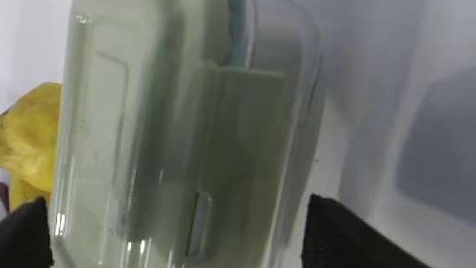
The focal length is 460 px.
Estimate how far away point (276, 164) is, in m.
0.128
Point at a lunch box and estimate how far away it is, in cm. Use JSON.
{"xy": [159, 157], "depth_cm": 12.1}
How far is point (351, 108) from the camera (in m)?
0.145
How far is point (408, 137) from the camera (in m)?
0.129
